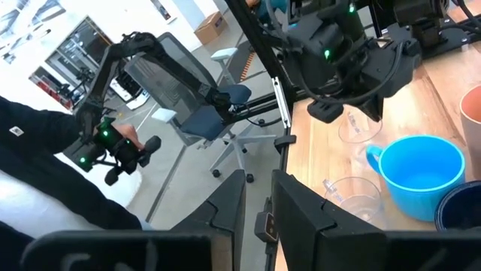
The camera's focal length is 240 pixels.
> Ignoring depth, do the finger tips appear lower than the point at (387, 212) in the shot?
no
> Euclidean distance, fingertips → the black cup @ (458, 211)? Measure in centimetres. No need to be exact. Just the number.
28
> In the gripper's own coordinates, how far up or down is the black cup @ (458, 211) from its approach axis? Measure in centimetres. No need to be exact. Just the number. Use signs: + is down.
11
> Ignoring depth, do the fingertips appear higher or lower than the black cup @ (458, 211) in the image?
higher
